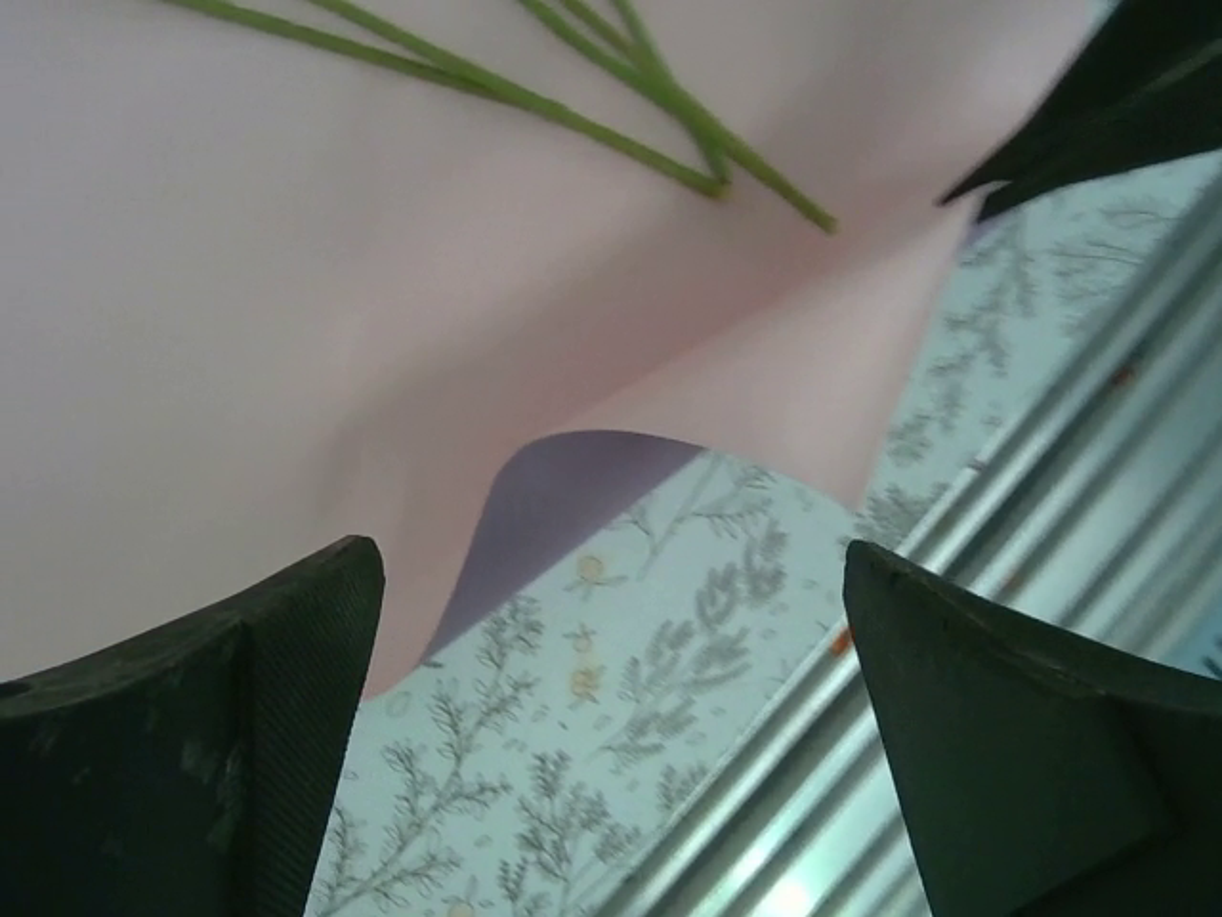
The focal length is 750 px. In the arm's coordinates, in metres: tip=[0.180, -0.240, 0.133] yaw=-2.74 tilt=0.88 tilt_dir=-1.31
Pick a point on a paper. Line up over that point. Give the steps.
Paper: pixel (308, 281)
Going straight down, the gripper lands at: (561, 511)
Gap right in the image ≈ -0.087 m
Gap up in the image ≈ 0.080 m
Image right, in the arm's axes = (cos(yaw), sin(yaw)) = (cos(-2.74), sin(-2.74)) = (-0.920, -0.391)
Image up, in the arm's axes = (-sin(yaw), cos(yaw)) = (0.391, -0.920)
Move = gap right × image right + gap up × image up = -0.087 × (-0.920, -0.391) + 0.080 × (0.391, -0.920) = (0.111, -0.040) m
New position = tip + move = (0.180, -0.240) + (0.111, -0.040) = (0.291, -0.280) m
Length of the move = √(0.111² + (-0.040)²) = 0.118 m
Lined up to begin with (within 0.02 m)? 0.118 ≥ 0.02, so no
